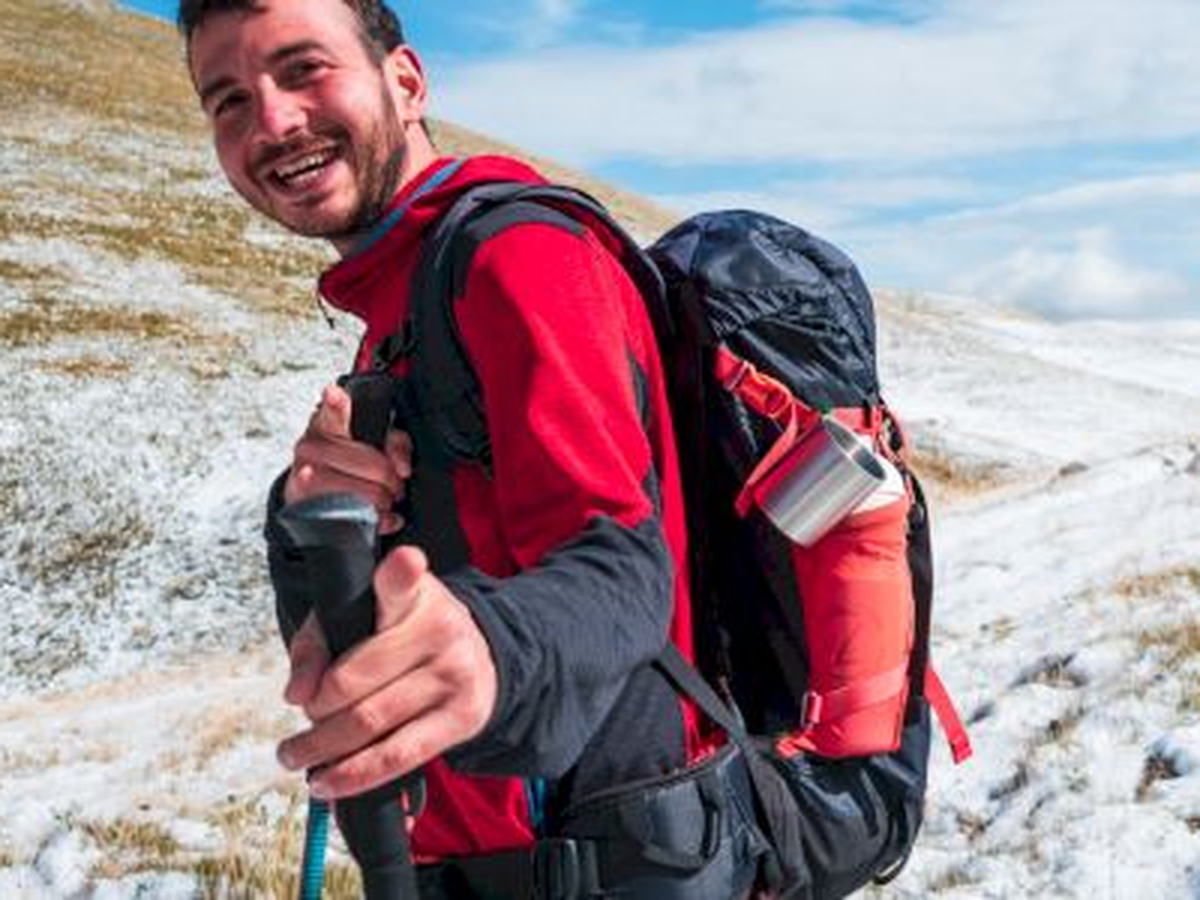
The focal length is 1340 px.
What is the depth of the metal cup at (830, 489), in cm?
252.1
